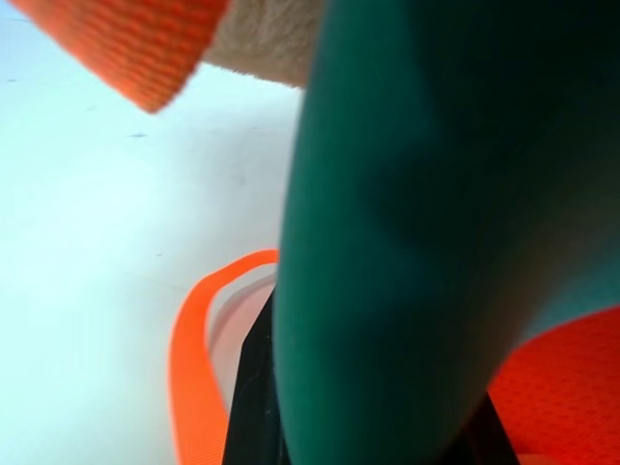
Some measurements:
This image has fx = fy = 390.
Prompt: Check whether the distance from the camera to pixel 436,57 is below 40 mm.
Response: no

Prompt: Where along the depth axis is pixel 538,172, counting from the camera, in mm? Just the number.
Response: 70

Prompt: I want to know how far pixel 310,353 is from the camera. In mm, please. Just the number.
Response: 65

Prompt: In this picture, how far from the camera is pixel 335,402, in mm? Just the number.
Response: 62

